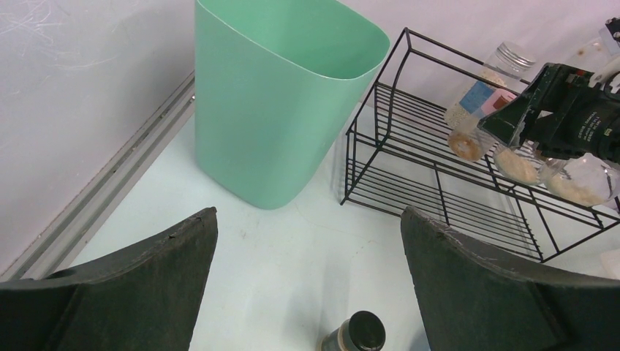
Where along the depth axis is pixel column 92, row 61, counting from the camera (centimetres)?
approx. 38.9 centimetres
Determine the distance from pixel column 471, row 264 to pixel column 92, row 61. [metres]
approx. 0.471 metres
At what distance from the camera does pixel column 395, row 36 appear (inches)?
approx. 26.2 inches
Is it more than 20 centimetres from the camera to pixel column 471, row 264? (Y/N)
N
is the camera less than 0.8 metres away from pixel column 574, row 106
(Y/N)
Y
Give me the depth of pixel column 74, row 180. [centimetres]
approx. 44.1 centimetres
